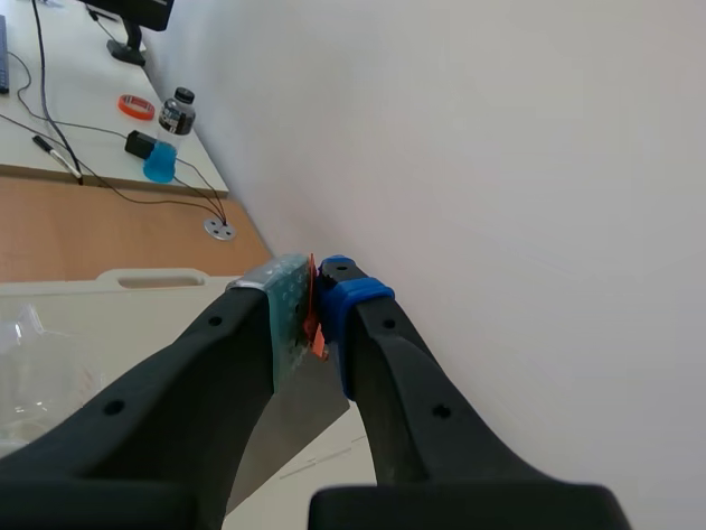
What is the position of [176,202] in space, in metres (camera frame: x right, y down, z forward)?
(-0.404, -0.143, 1.001)

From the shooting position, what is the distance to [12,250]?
69.9 cm

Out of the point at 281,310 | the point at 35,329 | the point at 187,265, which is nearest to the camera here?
the point at 281,310

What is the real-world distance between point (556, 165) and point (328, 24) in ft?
1.87

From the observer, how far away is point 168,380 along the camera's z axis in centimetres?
6.9

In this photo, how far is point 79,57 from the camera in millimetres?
1245

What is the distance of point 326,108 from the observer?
0.90m

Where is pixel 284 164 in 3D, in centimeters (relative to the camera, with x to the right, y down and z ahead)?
(-15.7, -23.1, 100.7)

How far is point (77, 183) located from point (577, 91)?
0.93 metres

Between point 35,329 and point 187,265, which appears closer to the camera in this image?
point 35,329

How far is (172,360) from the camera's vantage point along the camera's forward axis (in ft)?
0.24

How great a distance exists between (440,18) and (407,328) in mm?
748

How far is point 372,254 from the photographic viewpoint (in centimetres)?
82.8

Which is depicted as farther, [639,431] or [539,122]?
[539,122]

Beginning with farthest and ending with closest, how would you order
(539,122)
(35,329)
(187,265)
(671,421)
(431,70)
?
(187,265)
(431,70)
(539,122)
(671,421)
(35,329)

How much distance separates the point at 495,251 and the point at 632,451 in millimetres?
308

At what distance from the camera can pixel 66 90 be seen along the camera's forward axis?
1092 mm

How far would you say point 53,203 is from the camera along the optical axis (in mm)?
814

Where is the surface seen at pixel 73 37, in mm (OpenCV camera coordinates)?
(-845, -687, 1309)

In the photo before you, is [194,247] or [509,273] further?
[194,247]

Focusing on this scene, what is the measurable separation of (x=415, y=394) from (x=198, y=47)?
1.45m

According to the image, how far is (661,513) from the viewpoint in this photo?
51.1 centimetres

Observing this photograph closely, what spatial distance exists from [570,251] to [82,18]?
5.510 feet
